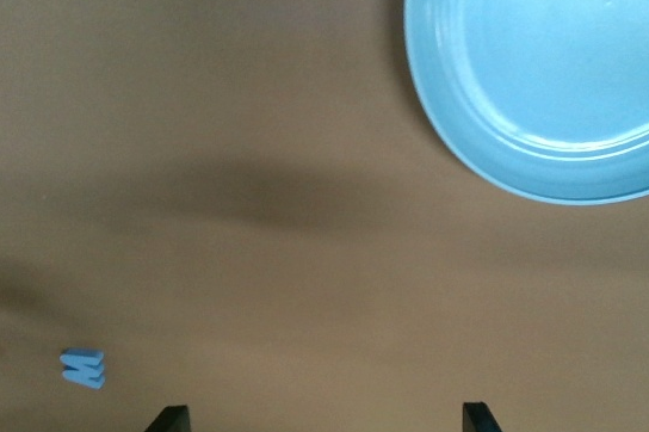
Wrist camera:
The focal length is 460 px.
### Should you shift left or right to be lined up with the blue plate seen at column 594, row 74?
The side of the gripper that the blue plate seen at column 594, row 74 is on is the right.

### What vertical correction in the tool frame aligns the tool tip with the blue plate seen at column 594, row 74?
In the end effector frame, the vertical misalignment between the approach axis and the blue plate seen at column 594, row 74 is 13.7 centimetres up.

### Along the gripper's forward direction, how far do the fingertips have left to the blue plate seen at column 594, row 74?
The blue plate seen at column 594, row 74 lies ahead of the gripper tips, along the gripper axis, by 8.7 centimetres.

